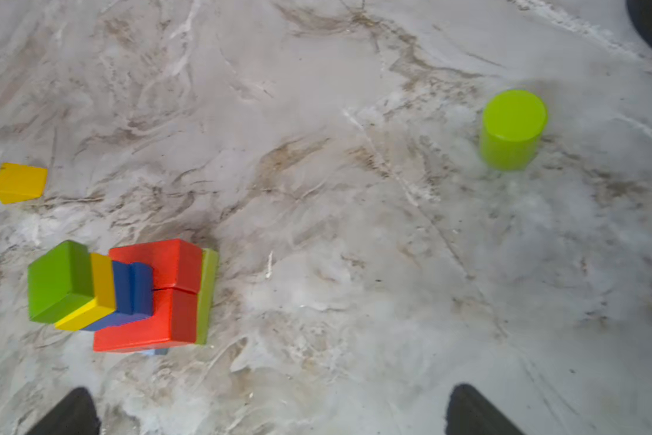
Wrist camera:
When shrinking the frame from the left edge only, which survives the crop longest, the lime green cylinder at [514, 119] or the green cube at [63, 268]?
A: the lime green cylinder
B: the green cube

A

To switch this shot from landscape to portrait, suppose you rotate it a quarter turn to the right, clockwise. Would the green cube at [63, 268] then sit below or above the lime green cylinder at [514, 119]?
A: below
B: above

B

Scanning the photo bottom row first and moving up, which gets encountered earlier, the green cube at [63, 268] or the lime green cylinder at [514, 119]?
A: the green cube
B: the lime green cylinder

A

